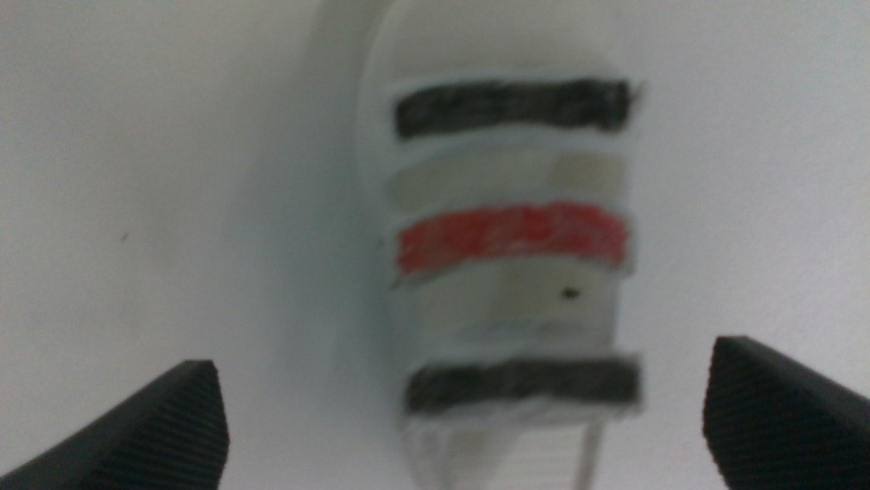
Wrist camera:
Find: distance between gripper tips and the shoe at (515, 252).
Around 3.4 centimeters to the shoe at (515, 252).

